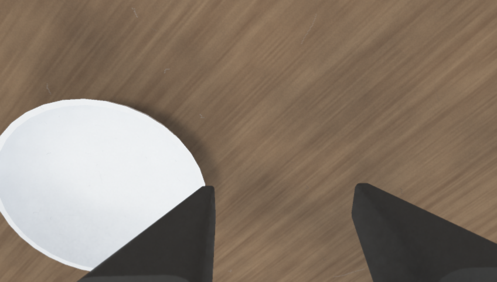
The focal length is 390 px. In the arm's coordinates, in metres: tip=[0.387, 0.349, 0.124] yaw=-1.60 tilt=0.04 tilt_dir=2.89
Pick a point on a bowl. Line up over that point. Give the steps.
Bowl: pixel (90, 177)
Where the gripper would land: (267, 102)
Offset right in the picture ≈ -0.104 m
Offset up in the picture ≈ -0.045 m
Picture right, in the arm's axes = (cos(yaw), sin(yaw)) = (cos(-1.60), sin(-1.60)) = (-0.029, -1.000)
Picture up, in the arm's axes = (-sin(yaw), cos(yaw)) = (1.000, -0.029)
Move = offset right * picture right + offset up * picture up = -0.104 * (-0.029, -1.000) + (-0.045) * (1.000, -0.029) = (-0.042, 0.105) m
New position = tip + move = (0.387, 0.349) + (-0.042, 0.105) = (0.345, 0.454) m
Length of the move = sqrt((-0.042)^2 + 0.105^2) = 0.113 m
Lined up before the move (within 0.02 m)? 0.113 >= 0.02, so no
